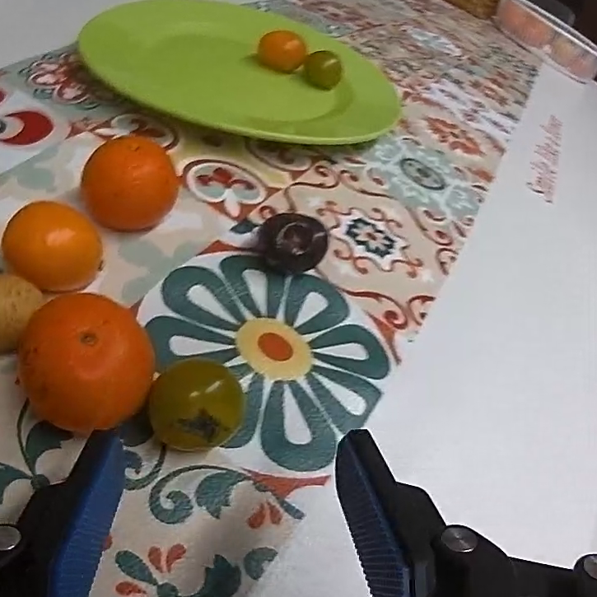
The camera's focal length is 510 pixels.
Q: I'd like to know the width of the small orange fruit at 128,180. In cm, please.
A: roughly 3.9 cm
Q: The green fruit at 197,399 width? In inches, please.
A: Somewhere near 1.1 in.
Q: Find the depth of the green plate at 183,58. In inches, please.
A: 12.6 in, roughly.
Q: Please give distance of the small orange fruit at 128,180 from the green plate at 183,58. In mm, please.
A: About 180 mm apart.
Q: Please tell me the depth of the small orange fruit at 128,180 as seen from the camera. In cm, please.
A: Close to 18.7 cm.
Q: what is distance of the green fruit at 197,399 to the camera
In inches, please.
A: It's about 5.5 in away.
